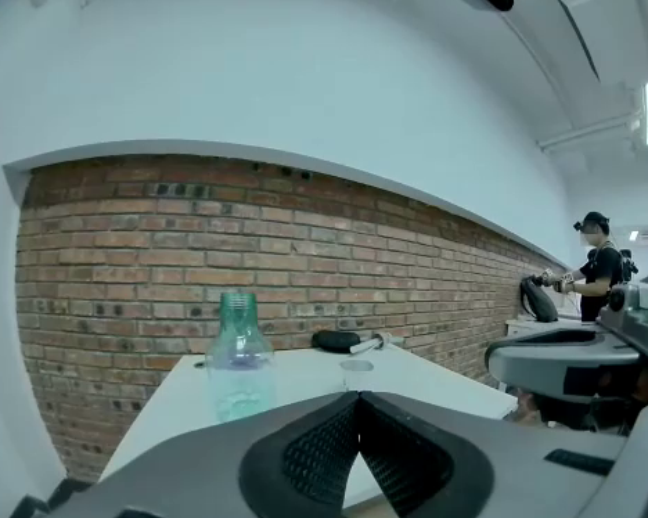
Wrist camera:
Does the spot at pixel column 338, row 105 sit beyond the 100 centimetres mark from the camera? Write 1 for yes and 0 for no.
0
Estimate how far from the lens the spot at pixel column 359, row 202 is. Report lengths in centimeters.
89.6 centimetres
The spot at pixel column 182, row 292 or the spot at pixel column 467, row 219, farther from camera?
the spot at pixel column 467, row 219
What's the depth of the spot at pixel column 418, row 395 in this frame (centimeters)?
39.5 centimetres
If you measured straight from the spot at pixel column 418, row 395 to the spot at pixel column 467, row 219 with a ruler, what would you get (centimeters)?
117.2 centimetres
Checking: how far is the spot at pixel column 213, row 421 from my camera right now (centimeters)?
30.8 centimetres
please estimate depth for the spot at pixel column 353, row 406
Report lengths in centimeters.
8.9 centimetres
